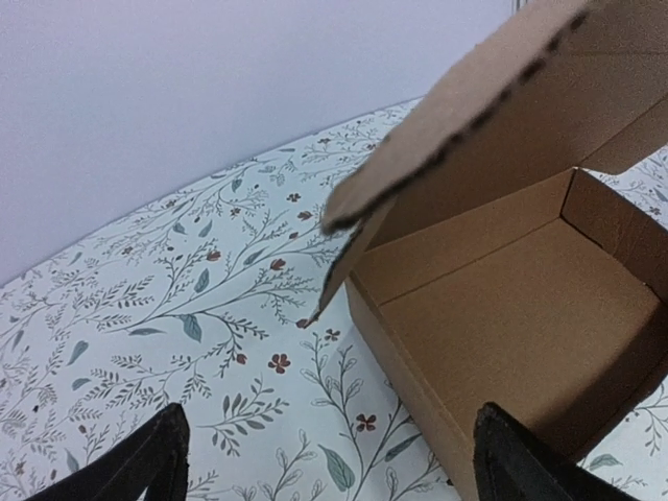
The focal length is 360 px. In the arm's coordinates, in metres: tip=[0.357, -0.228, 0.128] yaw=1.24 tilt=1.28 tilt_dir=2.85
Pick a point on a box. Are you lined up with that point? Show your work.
Box: pixel (511, 324)
Going straight down, the gripper lands at: (356, 493)
Gap right in the picture ≈ 0.126 m
Gap up in the picture ≈ 0.110 m
Picture right, in the arm's axes = (cos(yaw), sin(yaw)) = (cos(1.24), sin(1.24)) = (0.325, 0.946)
Picture up, in the arm's axes = (-sin(yaw), cos(yaw)) = (-0.946, 0.325)
Move = gap right · picture right + gap up · picture up = 0.126 · (0.325, 0.946) + 0.110 · (-0.946, 0.325) = (-0.063, 0.155) m
New position = tip + move = (0.357, -0.228) + (-0.063, 0.155) = (0.294, -0.073) m
Distance to move = √((-0.063)² + 0.155²) = 0.167 m
Lined up (within 0.02 m)? 0.167 ≥ 0.02, so no
